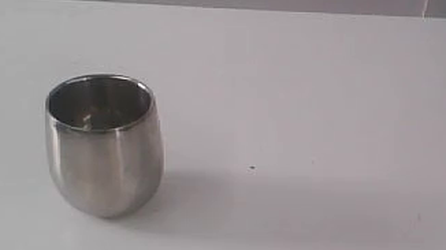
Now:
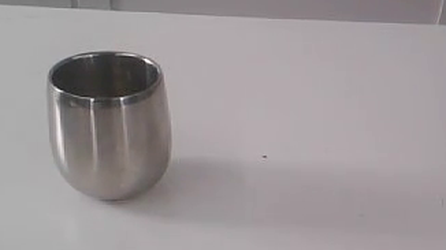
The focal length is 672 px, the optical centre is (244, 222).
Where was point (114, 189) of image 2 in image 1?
[110, 209]
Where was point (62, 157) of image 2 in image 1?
[60, 180]
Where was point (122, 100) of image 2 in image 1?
[117, 130]
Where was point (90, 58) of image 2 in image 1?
[85, 82]
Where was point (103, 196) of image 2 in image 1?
[100, 214]
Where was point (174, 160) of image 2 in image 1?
[167, 174]
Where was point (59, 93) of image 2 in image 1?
[56, 123]
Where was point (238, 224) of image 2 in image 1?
[228, 241]
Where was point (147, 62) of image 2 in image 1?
[140, 86]
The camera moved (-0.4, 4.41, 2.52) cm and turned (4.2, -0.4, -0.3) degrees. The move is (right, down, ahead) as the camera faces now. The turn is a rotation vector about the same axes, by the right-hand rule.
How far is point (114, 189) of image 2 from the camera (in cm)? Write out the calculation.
In image 1: (110, 209)
Lens distortion: small
Without the rotation = (110, 209) rotated by (-4.2, 0.4, 0.3) degrees = (115, 258)
Disparity in y = 258 - 189 = 69 px
Pixels from centre = 258 - 222 = 36 px
Depth = (focal length * move down - pixels from centre * move ahead) / disparity = (672 * 4.41 - 36 * 2.52) / 69 = (2963.52 - 90.72) / 69 = 2872.8 / 69 = 41.6 cm
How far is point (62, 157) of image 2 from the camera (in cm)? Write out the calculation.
In image 1: (60, 180)
Lens distortion: small
Without the rotation = (60, 180) rotated by (-4.2, 0.4, 0.3) degrees = (65, 228)
Disparity in y = 228 - 157 = 71 px
Pixels from centre = 228 - 222 = 6 px
Depth = (focal length * move down - pixels from centre * move ahead) / disparity = (672 * 4.41 - 6 * 2.52) / 71 = (2963.52 - 15.12) / 71 = 2948.4 / 71 = 41.5 cm
